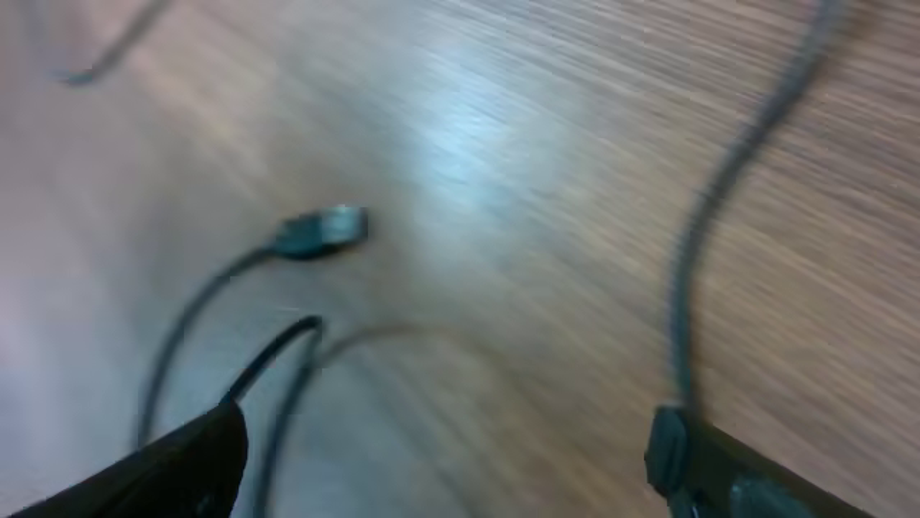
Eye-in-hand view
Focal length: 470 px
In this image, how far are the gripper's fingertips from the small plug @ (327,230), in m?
About 0.09 m
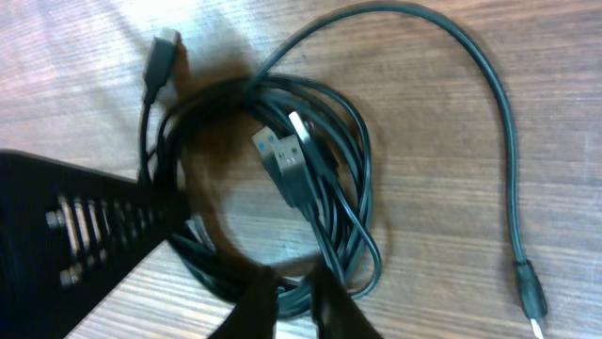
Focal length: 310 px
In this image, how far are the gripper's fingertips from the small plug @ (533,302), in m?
About 0.10 m
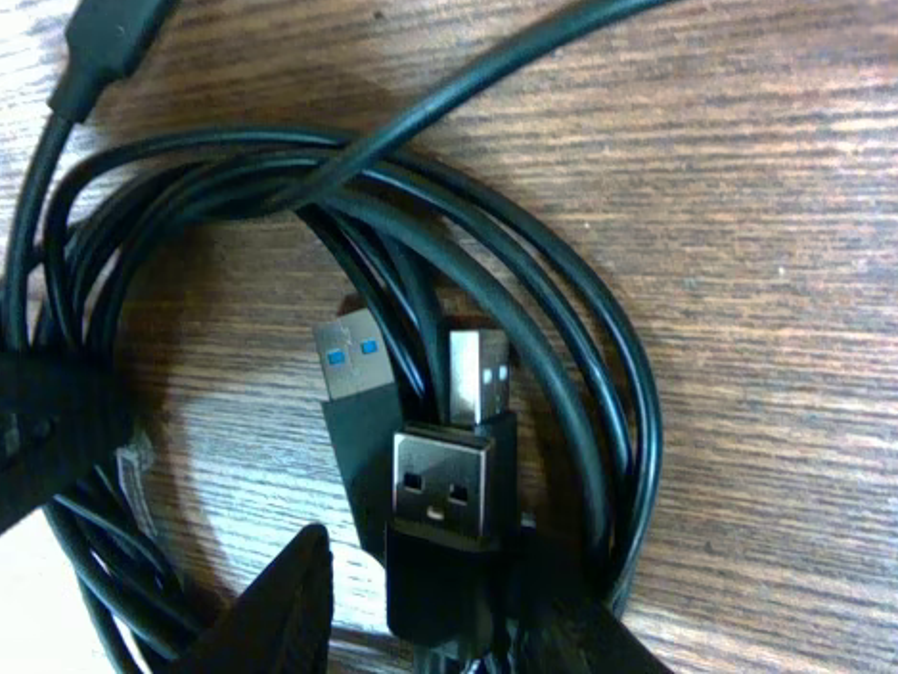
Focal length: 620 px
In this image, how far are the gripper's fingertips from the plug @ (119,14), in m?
About 0.10 m
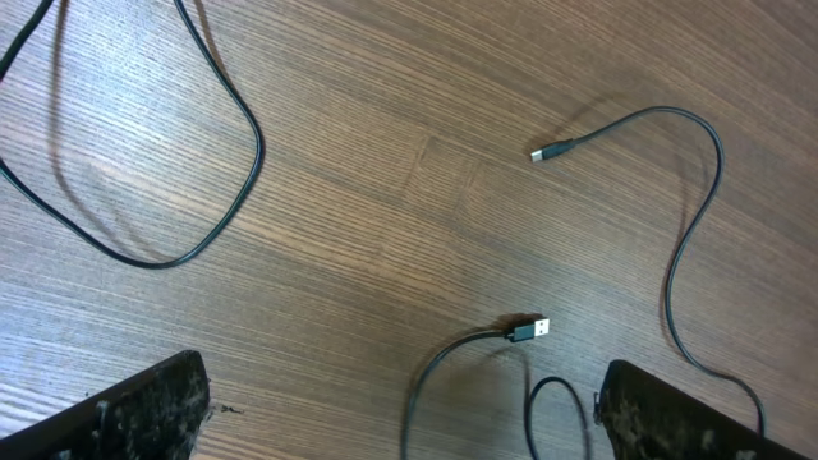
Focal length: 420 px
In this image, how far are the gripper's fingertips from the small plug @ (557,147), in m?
About 0.22 m
